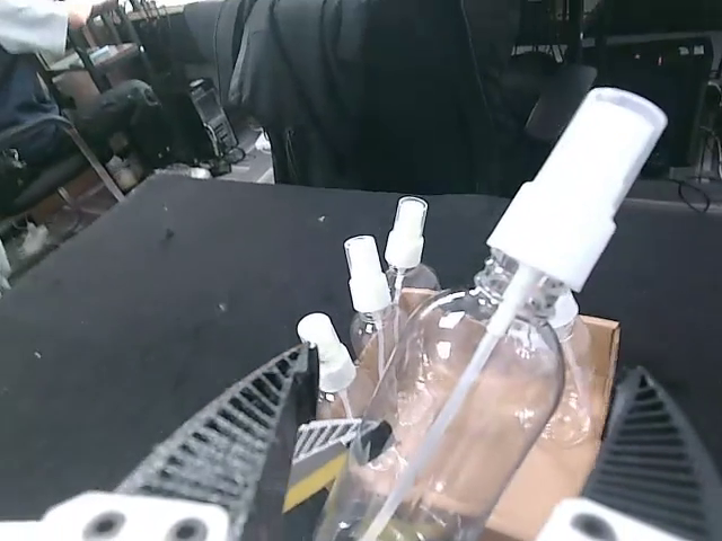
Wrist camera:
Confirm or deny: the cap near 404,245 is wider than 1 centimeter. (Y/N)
Y
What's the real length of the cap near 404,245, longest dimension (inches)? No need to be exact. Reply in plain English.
The physical length of the cap near 404,245 comes to roughly 2 inches.
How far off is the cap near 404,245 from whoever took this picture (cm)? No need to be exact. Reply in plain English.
The camera is separated from the cap near 404,245 by 32 centimeters.
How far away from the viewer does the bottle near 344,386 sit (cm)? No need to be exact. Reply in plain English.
Seen from the camera, the bottle near 344,386 lies at a depth of 26 centimeters.
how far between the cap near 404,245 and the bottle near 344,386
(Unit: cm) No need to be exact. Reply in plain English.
The bottle near 344,386 lies at a distance from the cap near 404,245 of about 10 centimeters.
